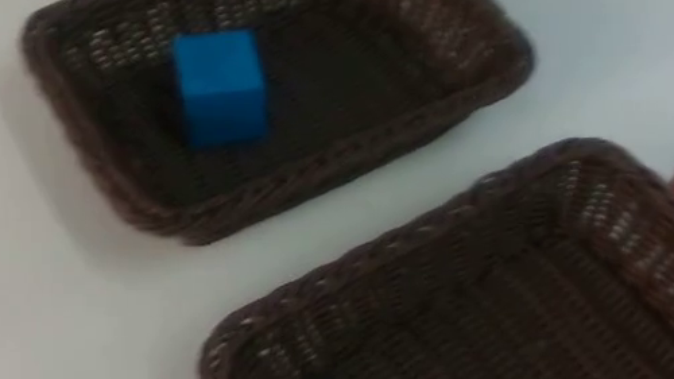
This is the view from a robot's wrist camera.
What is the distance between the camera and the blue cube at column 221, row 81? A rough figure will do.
~50 cm.
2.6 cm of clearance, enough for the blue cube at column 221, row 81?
No.
